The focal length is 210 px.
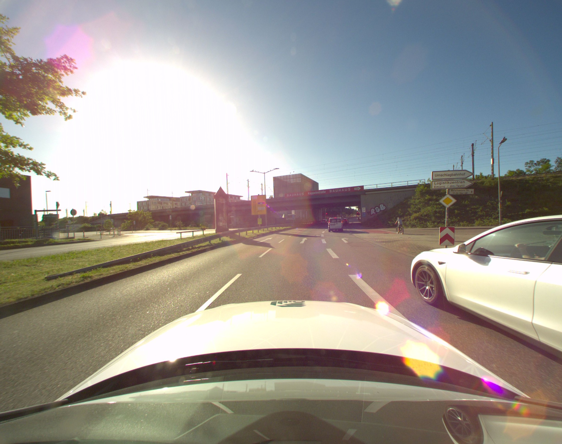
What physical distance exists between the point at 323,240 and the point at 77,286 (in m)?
15.2

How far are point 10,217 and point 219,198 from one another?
869 inches

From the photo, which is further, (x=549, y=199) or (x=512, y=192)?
(x=512, y=192)

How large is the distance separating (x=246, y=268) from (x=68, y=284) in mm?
4334

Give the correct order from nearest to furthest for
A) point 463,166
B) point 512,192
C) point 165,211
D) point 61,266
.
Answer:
point 61,266
point 512,192
point 463,166
point 165,211

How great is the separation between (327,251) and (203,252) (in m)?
6.36

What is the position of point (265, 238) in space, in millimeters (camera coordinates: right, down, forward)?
(-1798, 1646, 19392)

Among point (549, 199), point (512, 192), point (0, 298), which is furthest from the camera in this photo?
point (512, 192)

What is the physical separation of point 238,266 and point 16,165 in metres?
6.49

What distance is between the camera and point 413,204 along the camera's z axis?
107 feet

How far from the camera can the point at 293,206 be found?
5129cm

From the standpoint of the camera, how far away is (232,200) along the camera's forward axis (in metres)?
58.9

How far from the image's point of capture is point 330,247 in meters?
12.5

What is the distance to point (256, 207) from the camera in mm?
32634

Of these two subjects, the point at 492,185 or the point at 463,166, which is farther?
the point at 463,166

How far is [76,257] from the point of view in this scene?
28.5 feet

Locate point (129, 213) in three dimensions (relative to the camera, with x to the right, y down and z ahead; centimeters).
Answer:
(-4805, -219, 6501)

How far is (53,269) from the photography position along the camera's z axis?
21.5 ft

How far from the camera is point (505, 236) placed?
264 centimetres

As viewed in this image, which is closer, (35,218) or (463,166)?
(35,218)

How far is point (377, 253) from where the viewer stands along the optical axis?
9.98 meters

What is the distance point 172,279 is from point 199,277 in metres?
0.69

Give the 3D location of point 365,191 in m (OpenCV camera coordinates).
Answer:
(15.56, -5.57, 40.82)
